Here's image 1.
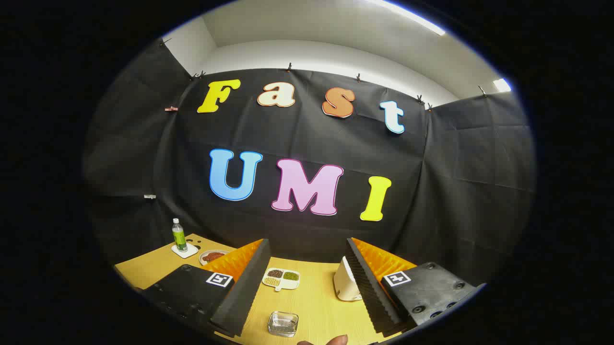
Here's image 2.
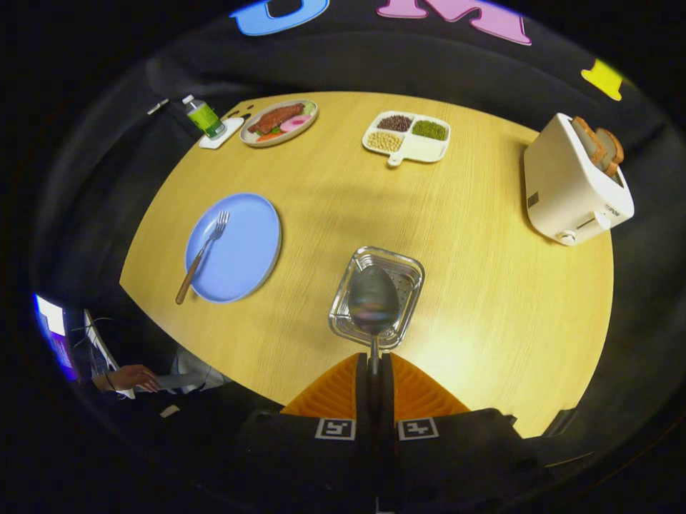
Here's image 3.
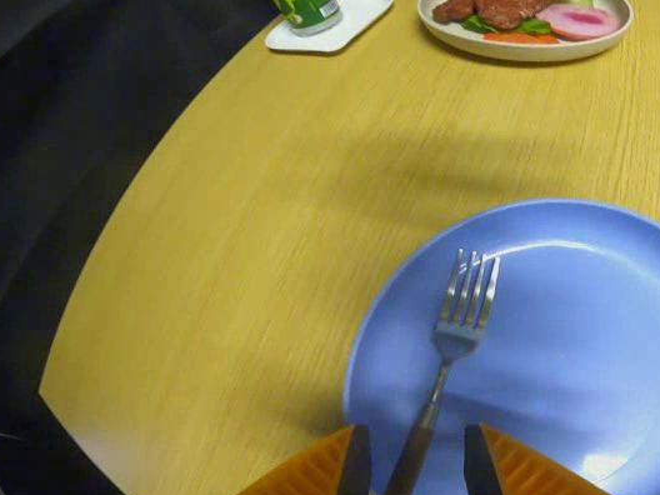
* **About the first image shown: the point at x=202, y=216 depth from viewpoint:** 0.76 m.
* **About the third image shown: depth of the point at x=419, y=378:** 0.19 m.
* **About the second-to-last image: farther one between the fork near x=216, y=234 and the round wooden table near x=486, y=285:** The fork.
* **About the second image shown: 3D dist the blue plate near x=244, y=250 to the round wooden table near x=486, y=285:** 0.37 m.
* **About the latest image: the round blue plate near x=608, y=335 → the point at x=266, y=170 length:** 0.28 m.
